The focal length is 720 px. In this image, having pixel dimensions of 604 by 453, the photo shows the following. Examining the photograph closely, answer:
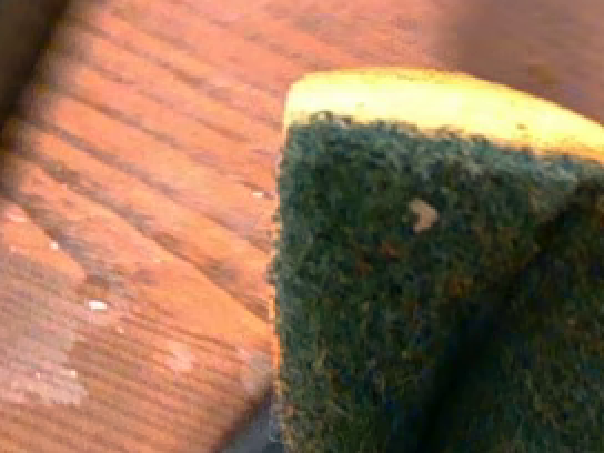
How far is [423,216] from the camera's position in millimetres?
71

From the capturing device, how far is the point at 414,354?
0.251ft

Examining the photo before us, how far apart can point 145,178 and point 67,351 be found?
5.3 cm

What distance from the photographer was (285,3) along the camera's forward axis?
0.738 ft

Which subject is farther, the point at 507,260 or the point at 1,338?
the point at 1,338

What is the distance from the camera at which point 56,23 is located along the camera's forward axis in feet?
0.736

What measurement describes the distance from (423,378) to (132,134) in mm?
160

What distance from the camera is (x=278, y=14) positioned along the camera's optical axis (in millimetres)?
224

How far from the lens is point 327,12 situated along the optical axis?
22.4cm

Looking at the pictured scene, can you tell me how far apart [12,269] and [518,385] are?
6.81 inches

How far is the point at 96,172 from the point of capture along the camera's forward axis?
216mm

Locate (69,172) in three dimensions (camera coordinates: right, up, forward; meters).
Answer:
(-0.065, 0.015, 0.217)

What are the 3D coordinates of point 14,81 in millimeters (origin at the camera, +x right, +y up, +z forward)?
(-80, 41, 219)

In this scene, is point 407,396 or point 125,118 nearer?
point 407,396

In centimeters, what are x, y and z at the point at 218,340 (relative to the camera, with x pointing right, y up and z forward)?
(-2.3, -3.3, 20.7)

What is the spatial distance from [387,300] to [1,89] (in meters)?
0.175

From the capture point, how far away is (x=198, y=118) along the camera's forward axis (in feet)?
0.718

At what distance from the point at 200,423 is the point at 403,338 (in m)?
0.140

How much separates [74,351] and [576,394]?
0.167m

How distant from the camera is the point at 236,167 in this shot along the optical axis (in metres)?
0.216

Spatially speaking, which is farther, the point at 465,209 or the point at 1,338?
the point at 1,338
